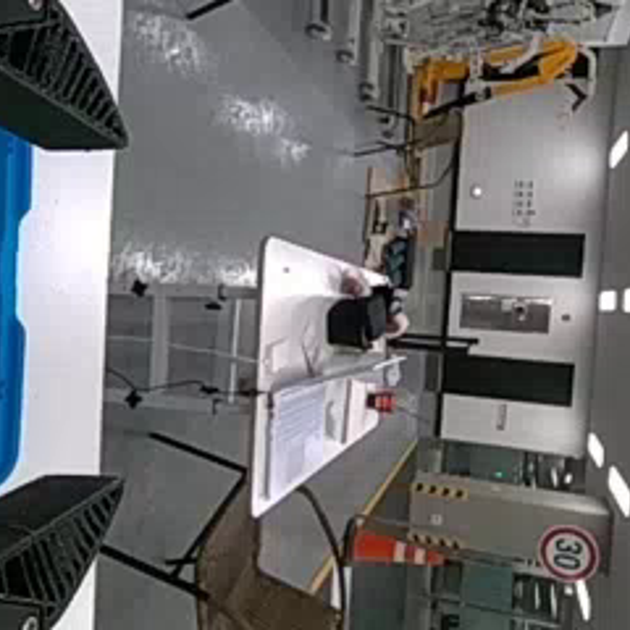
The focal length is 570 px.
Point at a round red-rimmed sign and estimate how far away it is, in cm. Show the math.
Pixel: (568, 544)
Endpoints: (539, 553), (599, 553)
Apparent span = 599 − 539 = 60 px
Real span ≈ 45.8 cm
Depth = focal length × real span / apparent span = 570 × 45.8 / 60 = 435.1 cm
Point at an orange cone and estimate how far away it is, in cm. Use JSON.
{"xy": [376, 549], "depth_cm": 471.6}
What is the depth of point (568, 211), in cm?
837.7
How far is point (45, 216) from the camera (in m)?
0.538
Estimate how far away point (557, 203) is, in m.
8.393
